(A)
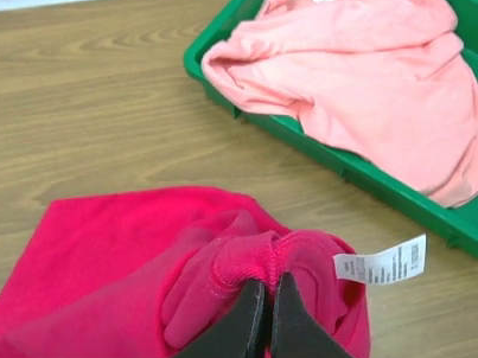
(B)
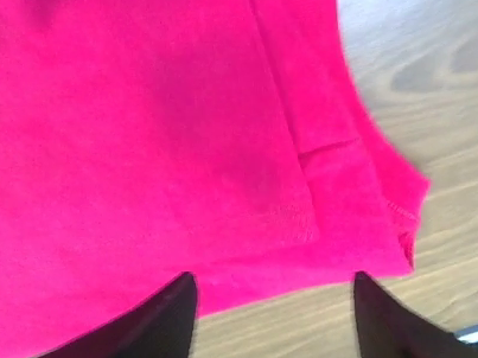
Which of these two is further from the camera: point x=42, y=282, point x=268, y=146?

point x=42, y=282

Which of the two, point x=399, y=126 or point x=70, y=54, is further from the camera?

point x=399, y=126

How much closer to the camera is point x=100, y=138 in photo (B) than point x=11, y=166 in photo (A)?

12.6 in

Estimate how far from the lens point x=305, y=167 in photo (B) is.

7.4 in

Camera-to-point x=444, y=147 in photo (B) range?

7.6 in

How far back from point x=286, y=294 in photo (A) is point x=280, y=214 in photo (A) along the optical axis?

13.3 in

